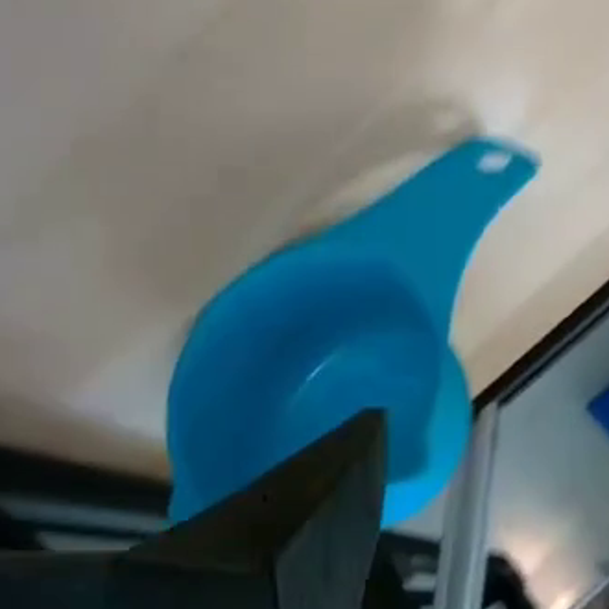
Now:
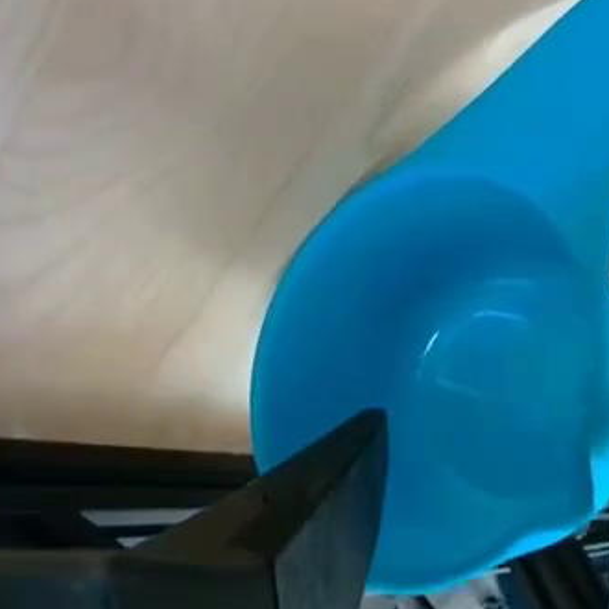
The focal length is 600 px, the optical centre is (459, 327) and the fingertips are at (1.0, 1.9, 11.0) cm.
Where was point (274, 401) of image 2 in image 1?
[182, 419]
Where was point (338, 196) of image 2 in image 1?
[258, 260]
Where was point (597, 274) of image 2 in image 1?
[438, 333]
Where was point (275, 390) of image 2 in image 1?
[184, 411]
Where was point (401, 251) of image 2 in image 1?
[304, 303]
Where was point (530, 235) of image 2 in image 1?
[400, 298]
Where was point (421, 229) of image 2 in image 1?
[321, 289]
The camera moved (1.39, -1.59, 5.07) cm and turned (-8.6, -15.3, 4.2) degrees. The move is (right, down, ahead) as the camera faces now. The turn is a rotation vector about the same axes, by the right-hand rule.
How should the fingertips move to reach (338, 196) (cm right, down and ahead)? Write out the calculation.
In image 1: (258, 260)
Lens distortion: small
Corrected for the turn = (258, 260) rotated by (8.6, 15.3, -4.2) degrees = (415, 181)
Disparity in x = 415 - 338 = 77 px
Pixels from centre = 415 - 459 = -44 px
Depth = (focal length · move right - pixels from centre · move ahead) / disparity = (600 · 1.39 - (-44) · 5.07) / 77 = (834 - (-223.08)) / 77 = 1057.08 / 77 = 13.7 cm
Right of the camera = (x - centre x) · depth / focal length = (338 - 459) · 13.7 / 600 = -2.8 cm
Down from the camera = (y - centre y) · depth / focal length = (196 - 327) · 13.7 / 600 = -3.0 cm
Offset = (right, down, depth) - fingertips = (-2.8, -3.0, 13.7) - (1.0, 1.9, 11.0) = (-3.8, -4.9, 2.7) cm
Would the fingertips close on that exact spot? no
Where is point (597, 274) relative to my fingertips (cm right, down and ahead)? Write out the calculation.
In image 1: (438, 333)
Lens distortion: small
Corrected for the turn = (438, 333) rotated by (8.6, 15.3, -4.2) degrees = (599, 236)
Disparity in y = 236 - 274 = -38 px
Pixels from centre = 236 - 327 = -91 px
Depth = (focal length · move down - pixels from centre · move ahead) / disparity = (600 · (-1.59) - (-91) · 5.07) / (-38) = (-954 - (-461.37)) / (-38) = -492.63 / (-38) = 13.0 cm
Right of the camera = (x - centre x) · depth / focal length = (597 - 459) · 13.0 / 600 = 3.0 cm
Down from the camera = (y - centre y) · depth / focal length = (274 - 327) · 13.0 / 600 = -1.1 cm
Offset = (right, down, depth) - fingertips = (3.0, -1.1, 13.0) - (1.0, 1.9, 11.0) = (2.0, -3.0, 2.0) cm
Would the fingertips close on that exact spot? no
